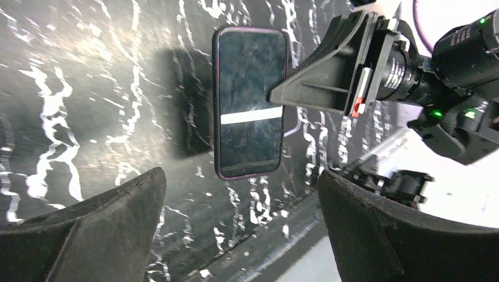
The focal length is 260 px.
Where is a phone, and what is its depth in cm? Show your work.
Position in the image: (250, 48)
Endpoints: (250, 27), (250, 175)
Span in the image = 175 − 27 = 148 px
Real span ≈ 14.5 cm
Distance = focal length × real span ÷ span in the image = 260 × 14.5 ÷ 148 = 25.5 cm
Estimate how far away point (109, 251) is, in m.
0.09
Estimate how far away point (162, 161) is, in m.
0.29
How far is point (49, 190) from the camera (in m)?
0.22
